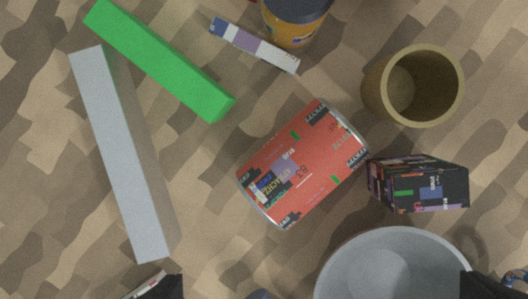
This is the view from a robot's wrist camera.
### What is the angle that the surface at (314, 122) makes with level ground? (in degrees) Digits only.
40

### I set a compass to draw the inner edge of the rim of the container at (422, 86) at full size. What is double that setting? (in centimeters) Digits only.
5.6

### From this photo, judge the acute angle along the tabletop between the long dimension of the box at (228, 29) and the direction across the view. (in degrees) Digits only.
27

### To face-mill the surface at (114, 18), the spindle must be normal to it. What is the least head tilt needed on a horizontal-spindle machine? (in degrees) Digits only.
90

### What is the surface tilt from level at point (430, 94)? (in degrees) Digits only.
88

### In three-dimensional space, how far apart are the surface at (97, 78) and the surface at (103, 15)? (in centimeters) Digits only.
5.9

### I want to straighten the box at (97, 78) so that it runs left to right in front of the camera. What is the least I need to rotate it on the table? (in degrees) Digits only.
74

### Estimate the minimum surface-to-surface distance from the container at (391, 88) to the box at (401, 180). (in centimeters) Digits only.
3.5

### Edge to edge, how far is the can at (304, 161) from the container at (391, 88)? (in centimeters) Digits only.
2.6

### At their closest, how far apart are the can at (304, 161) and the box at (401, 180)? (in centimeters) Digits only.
1.0

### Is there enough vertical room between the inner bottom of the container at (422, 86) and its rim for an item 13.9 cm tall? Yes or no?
no

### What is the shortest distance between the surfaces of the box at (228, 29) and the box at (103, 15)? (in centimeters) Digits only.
3.3

